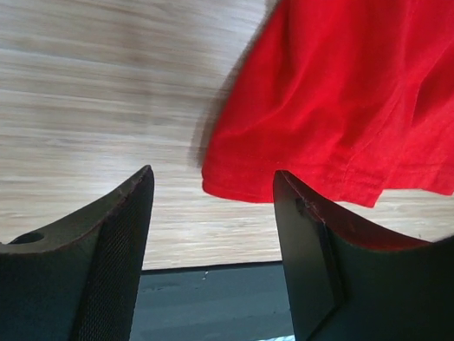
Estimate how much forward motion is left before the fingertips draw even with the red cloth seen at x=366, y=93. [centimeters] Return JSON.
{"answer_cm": 4.5}
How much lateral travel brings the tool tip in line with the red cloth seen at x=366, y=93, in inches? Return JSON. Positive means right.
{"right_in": 3.0}
